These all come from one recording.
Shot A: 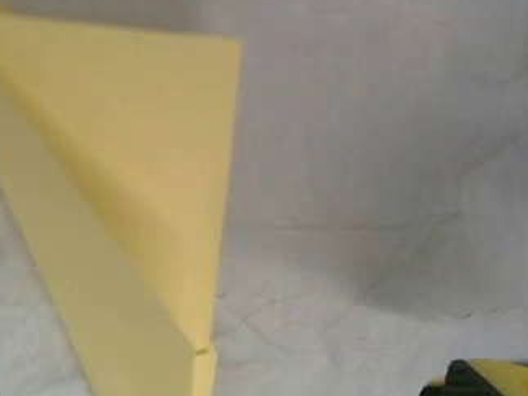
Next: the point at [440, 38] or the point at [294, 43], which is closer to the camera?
The point at [294, 43] is in front.
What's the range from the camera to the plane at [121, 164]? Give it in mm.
The camera is 193 millimetres from the plane at [121, 164].
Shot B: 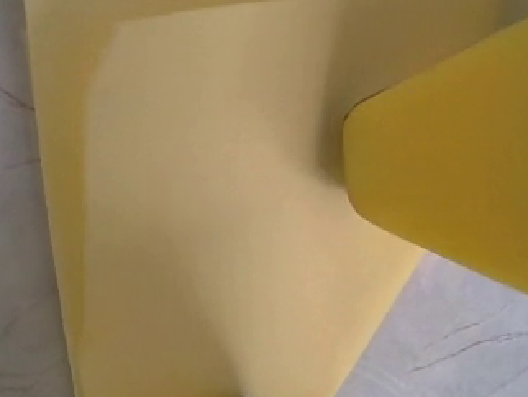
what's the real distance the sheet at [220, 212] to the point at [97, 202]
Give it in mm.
Straight line: 17 millimetres.
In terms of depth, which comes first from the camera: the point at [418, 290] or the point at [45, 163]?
The point at [45, 163] is closer to the camera.
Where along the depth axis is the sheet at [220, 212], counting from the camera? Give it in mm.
Close to 86 millimetres.
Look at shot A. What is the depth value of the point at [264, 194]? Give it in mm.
Approximately 233 millimetres.
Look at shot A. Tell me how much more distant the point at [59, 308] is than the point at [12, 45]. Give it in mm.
Something like 26 millimetres.
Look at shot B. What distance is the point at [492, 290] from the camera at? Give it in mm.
122 millimetres from the camera.
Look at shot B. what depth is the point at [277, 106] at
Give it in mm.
Estimated at 87 millimetres.
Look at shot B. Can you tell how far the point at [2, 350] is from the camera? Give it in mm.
Approximately 74 millimetres.
